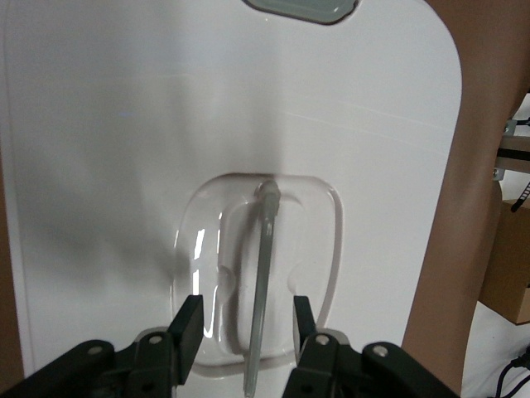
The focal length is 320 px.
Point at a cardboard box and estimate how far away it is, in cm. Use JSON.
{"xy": [505, 293], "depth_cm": 46.1}
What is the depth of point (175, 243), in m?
0.16
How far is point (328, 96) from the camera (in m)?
0.16
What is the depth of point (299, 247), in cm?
18.5
